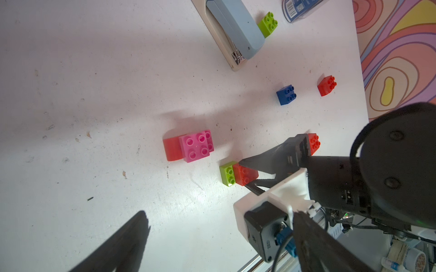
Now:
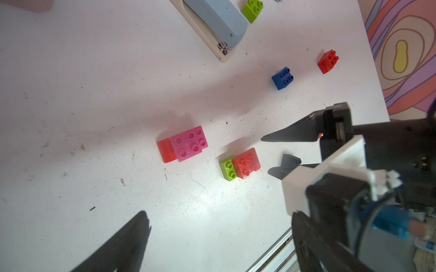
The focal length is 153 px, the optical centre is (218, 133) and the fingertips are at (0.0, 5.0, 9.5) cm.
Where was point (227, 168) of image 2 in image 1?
[227, 173]
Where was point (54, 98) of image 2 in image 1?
[66, 80]
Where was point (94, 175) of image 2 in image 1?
[96, 164]
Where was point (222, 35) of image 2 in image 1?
[239, 46]
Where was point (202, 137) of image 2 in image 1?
[209, 141]
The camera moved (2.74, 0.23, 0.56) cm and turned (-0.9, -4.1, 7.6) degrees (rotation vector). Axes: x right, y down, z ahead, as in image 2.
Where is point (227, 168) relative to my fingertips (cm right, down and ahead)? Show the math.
In image 1: (227, 173)
Lens distortion: small
Corrected for the turn = (227, 173) rotated by (0.9, 4.1, -7.6) degrees = (243, 168)
Parallax in x = 243 − 227 = 16 px
Pixels from centre = 243 − 218 = 25 px
Depth = (focal length × move right − pixels from centre × move ahead) / parallax = (153 × 2.74 − 25 × 0.56) / 16 = (419.22 − 14) / 16 = 405.22 / 16 = 25.3 cm
Right of the camera ≈ 1.5 cm
Down from the camera ≈ 5.3 cm
Offset = (right, down, depth) − fingertips = (1.5, 5.3, 25.3) − (0.0, 5.0, 9.5) = (1.5, 0.3, 15.8) cm
Between the fingers? no
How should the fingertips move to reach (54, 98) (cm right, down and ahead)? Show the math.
In image 1: (66, 80)
Lens distortion: small
Corrected for the turn = (66, 80) rotated by (0.9, 4.1, -7.6) degrees = (80, 100)
Parallax in x = 80 − 54 = 26 px
Pixels from centre = 80 − 218 = -138 px
Depth = (focal length × move right − pixels from centre × move ahead) / parallax = (153 × 2.74 − (-138) × 0.56) / 26 = (419.22 − (-77.28)) / 26 = 496.5 / 26 = 19.1 cm
Right of the camera ≈ -20.6 cm
Down from the camera ≈ -4.2 cm
Offset = (right, down, depth) − fingertips = (-20.6, -4.2, 19.1) − (0.0, 5.0, 9.5) = (-20.6, -9.2, 9.6) cm
Between the fingers? no
